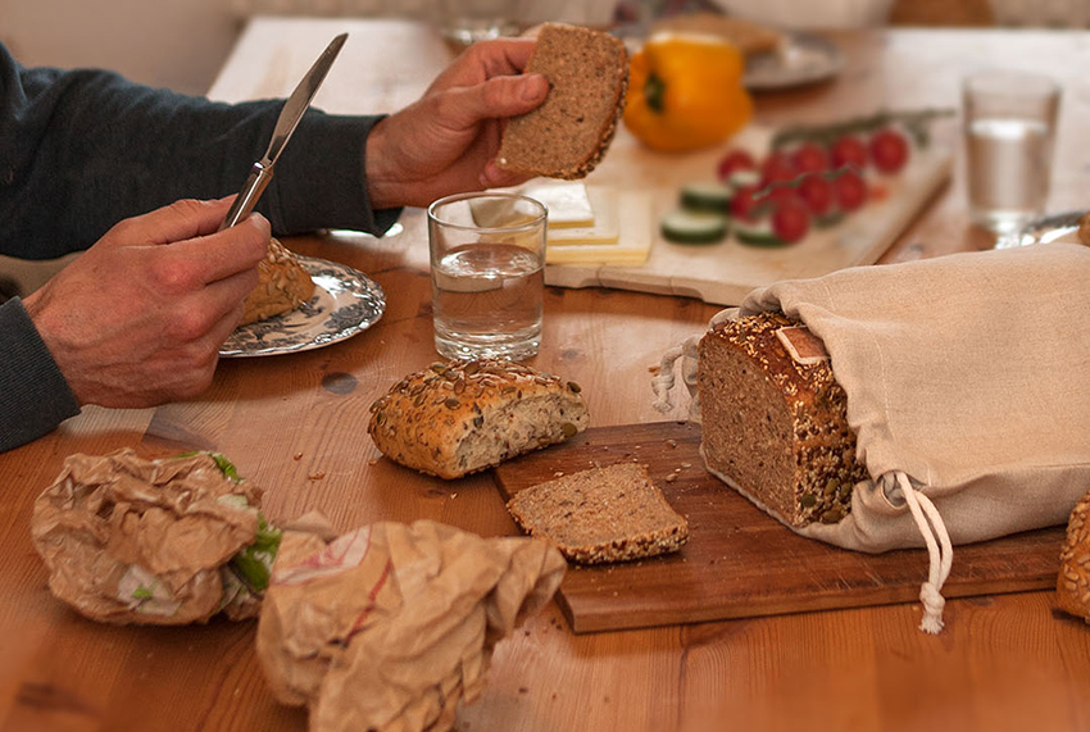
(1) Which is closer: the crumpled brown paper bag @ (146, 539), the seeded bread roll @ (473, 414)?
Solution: crumpled brown paper bag
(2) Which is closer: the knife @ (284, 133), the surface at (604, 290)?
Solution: knife @ (284, 133)
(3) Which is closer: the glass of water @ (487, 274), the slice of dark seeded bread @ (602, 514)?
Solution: slice of dark seeded bread
